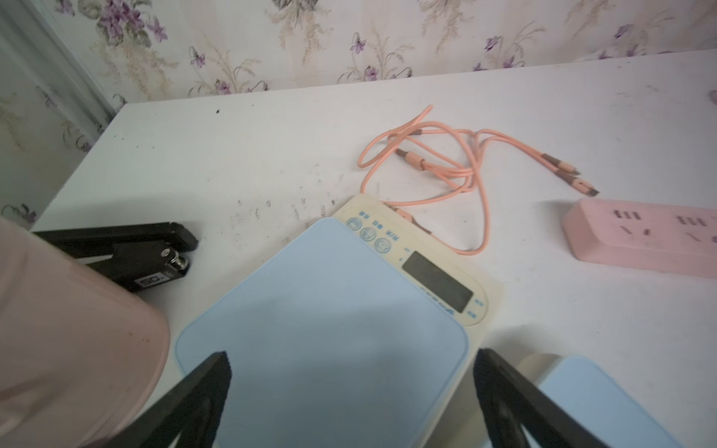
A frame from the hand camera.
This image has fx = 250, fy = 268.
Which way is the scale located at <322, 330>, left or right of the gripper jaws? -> left
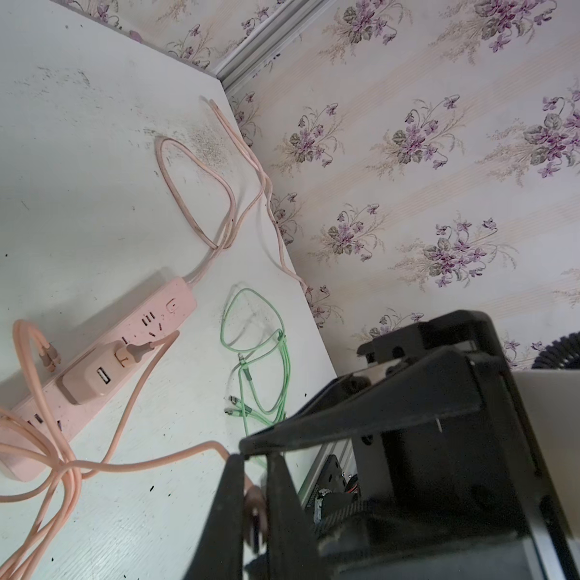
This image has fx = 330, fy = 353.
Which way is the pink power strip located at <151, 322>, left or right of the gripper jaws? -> left
